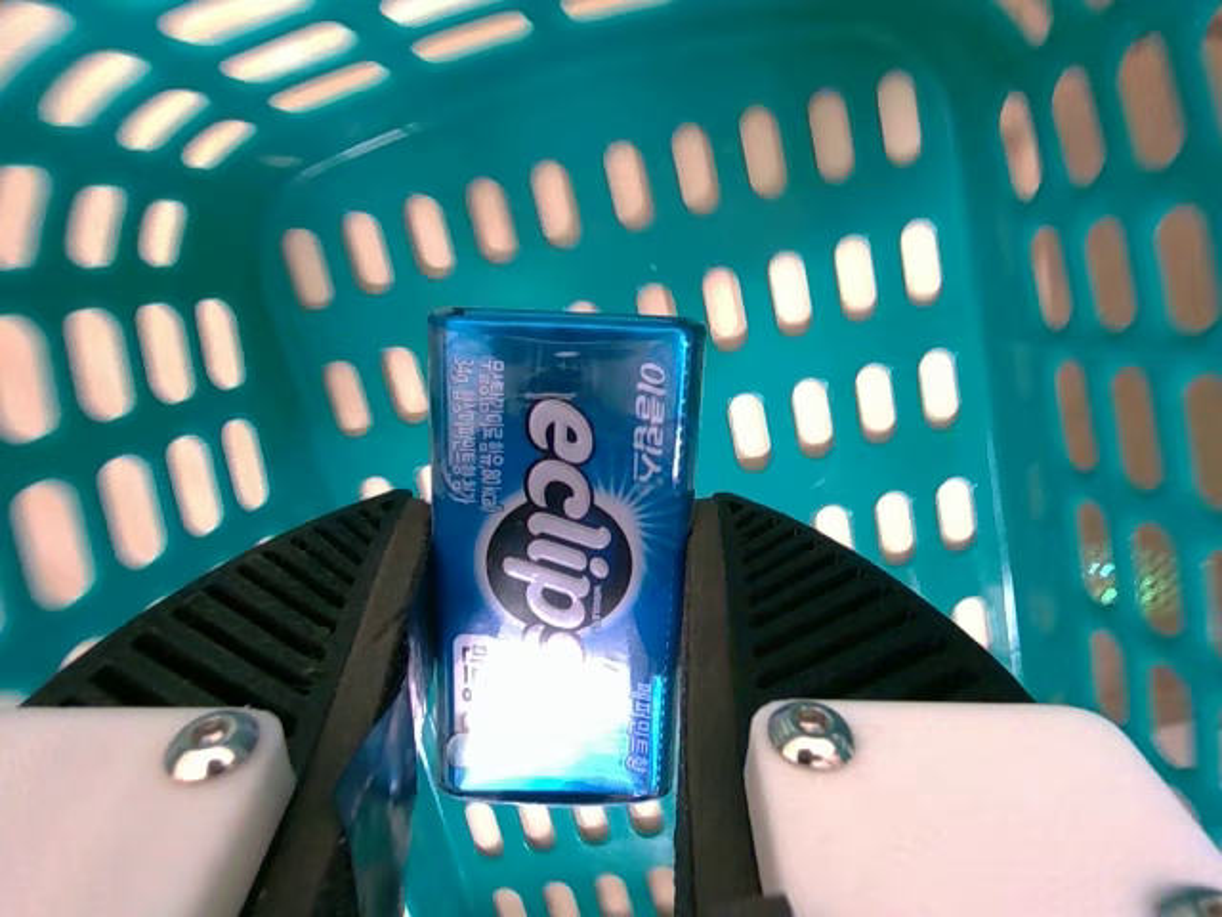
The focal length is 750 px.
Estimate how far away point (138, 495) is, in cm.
15.7
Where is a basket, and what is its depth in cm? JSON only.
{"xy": [936, 214], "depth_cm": 19.9}
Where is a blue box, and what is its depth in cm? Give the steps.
Pixel: (566, 415)
Edges: (549, 798), (567, 315)
Size in the image = √((567 - 549)² + (798 - 315)²) = 483 px
True size ≈ 7.4 cm
Distance = focal length · true size / size in the image = 750 · 7.4 / 483 = 11.5 cm
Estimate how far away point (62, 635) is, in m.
0.135
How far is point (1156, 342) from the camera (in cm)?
14.8
